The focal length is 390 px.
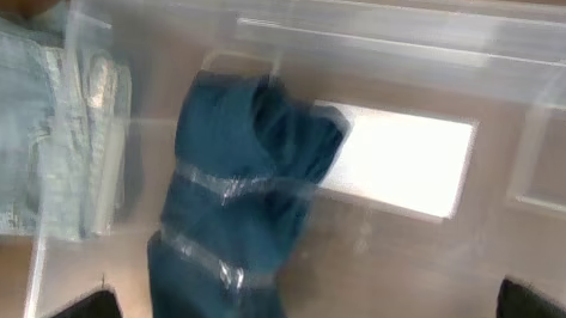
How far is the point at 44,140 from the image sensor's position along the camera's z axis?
405 millimetres

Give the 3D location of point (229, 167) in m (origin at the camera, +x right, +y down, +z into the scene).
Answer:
(-0.037, 0.006, 0.270)

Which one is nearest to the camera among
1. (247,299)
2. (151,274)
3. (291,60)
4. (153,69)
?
(247,299)

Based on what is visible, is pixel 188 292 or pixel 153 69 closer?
pixel 188 292

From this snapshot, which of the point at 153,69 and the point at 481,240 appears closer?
the point at 481,240

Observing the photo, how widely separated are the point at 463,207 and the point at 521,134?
67mm

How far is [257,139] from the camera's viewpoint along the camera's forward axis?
0.25 metres

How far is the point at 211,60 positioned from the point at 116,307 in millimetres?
298

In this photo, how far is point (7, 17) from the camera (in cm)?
42.2

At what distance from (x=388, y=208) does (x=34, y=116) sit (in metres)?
0.37

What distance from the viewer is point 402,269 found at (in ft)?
1.00

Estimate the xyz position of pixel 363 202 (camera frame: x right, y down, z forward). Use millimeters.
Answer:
(66, 36, 318)

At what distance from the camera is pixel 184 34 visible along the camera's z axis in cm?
32.0

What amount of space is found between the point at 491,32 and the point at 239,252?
0.739 feet

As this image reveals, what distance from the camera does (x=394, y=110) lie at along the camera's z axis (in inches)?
12.19

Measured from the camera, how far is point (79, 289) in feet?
1.33

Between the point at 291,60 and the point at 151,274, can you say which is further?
the point at 291,60

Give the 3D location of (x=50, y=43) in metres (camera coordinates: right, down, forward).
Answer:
(-0.227, -0.113, 0.385)

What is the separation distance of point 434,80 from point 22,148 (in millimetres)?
417

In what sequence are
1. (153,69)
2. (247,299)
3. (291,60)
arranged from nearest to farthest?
(247,299) < (291,60) < (153,69)

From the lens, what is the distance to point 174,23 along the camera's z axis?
0.30 m

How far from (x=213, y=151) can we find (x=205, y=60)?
0.13 meters

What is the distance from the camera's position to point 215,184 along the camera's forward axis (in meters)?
0.28
